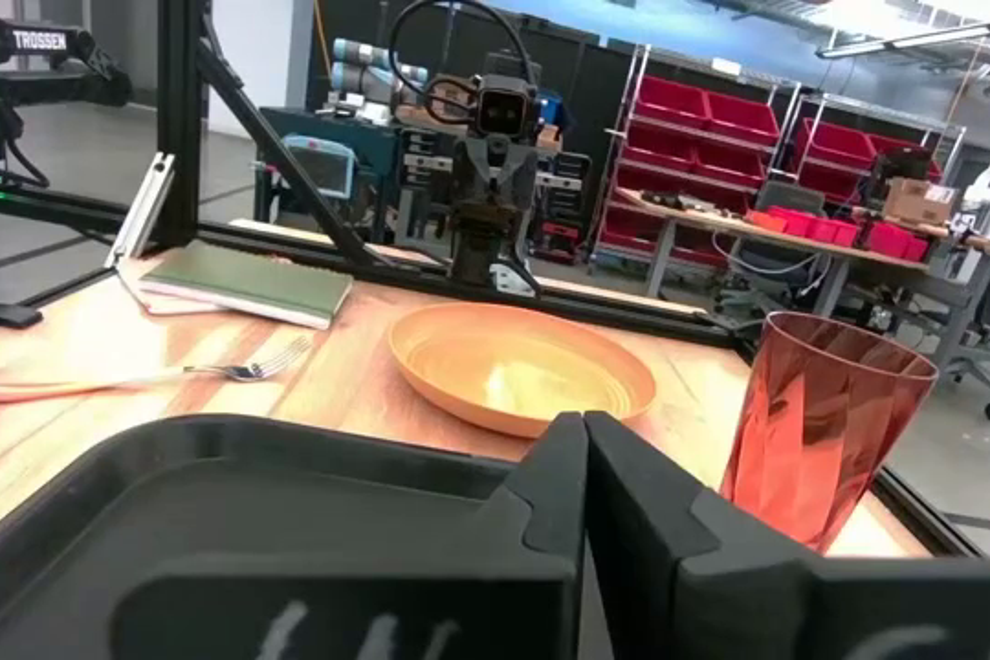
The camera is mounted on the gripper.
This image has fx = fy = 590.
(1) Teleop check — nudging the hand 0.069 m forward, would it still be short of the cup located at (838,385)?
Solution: yes
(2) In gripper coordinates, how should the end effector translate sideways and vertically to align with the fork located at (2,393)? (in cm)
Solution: left 33.8, then down 11.1
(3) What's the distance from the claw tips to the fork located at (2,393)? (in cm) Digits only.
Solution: 42.7
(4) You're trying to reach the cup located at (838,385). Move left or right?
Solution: right
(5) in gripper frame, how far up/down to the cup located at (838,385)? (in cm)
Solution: down 7.3
